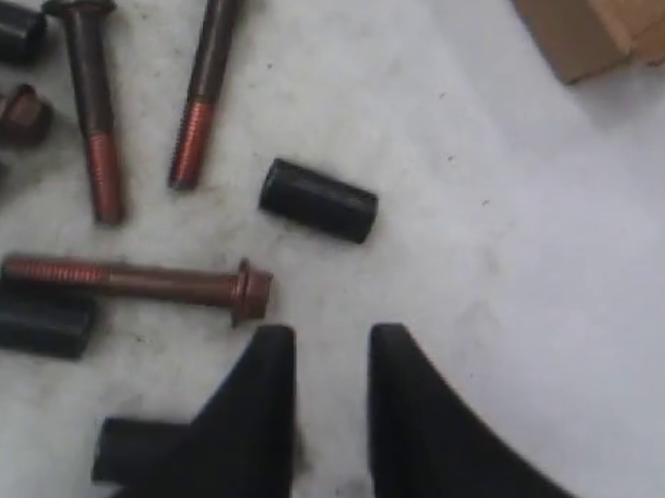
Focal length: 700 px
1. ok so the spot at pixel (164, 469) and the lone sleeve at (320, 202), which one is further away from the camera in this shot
The lone sleeve at (320, 202) is the more distant one.
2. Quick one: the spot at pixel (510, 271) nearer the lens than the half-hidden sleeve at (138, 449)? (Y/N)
N.
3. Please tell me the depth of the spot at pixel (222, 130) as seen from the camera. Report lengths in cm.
Looks like 21.5 centimeters.
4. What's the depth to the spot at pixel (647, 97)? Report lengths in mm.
239 millimeters from the camera.
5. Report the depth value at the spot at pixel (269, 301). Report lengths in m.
Looks like 0.216 meters.
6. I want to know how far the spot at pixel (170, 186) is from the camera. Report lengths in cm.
Estimated at 20.8 centimeters.
